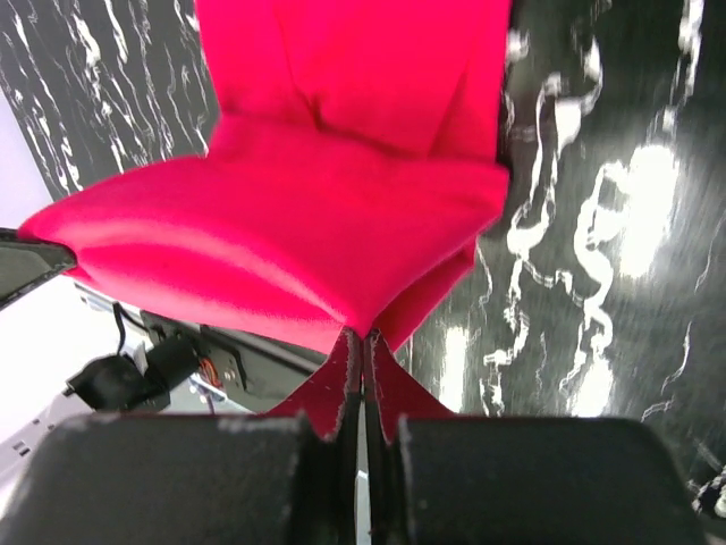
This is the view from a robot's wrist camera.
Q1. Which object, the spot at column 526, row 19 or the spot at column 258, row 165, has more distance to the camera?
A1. spot at column 258, row 165

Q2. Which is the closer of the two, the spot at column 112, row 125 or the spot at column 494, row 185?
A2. spot at column 494, row 185

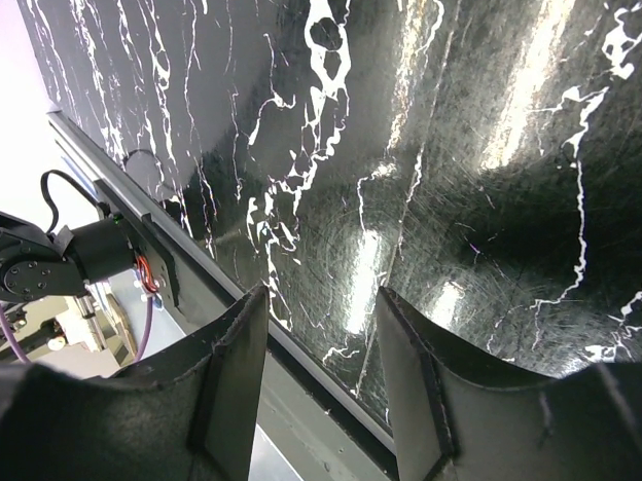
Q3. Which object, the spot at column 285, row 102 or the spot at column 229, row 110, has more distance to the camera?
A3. spot at column 229, row 110

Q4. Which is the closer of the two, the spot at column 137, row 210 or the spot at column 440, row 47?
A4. spot at column 440, row 47

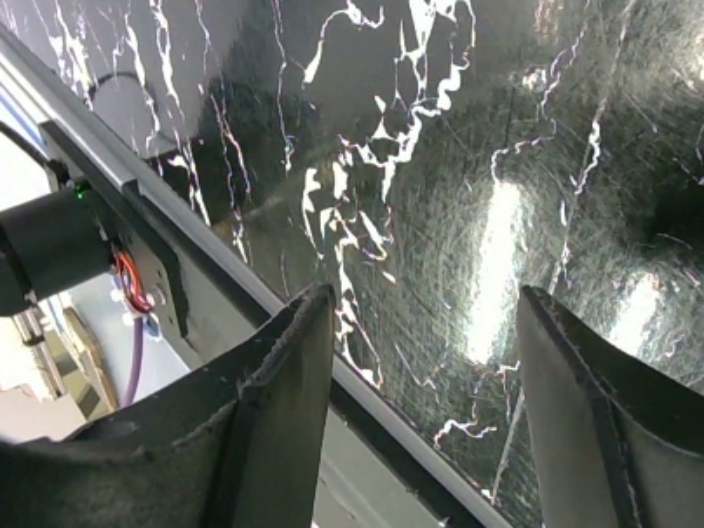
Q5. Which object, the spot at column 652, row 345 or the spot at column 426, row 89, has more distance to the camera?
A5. spot at column 426, row 89

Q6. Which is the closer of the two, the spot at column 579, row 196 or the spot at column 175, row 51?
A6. spot at column 579, row 196

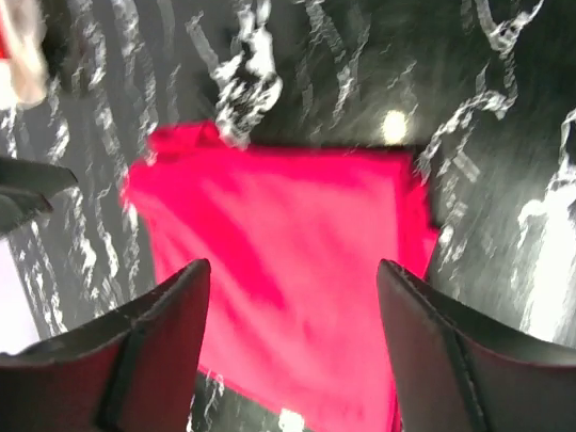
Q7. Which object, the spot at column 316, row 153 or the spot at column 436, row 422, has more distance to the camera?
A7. spot at column 316, row 153

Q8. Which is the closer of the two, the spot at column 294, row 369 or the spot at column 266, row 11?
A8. spot at column 266, row 11

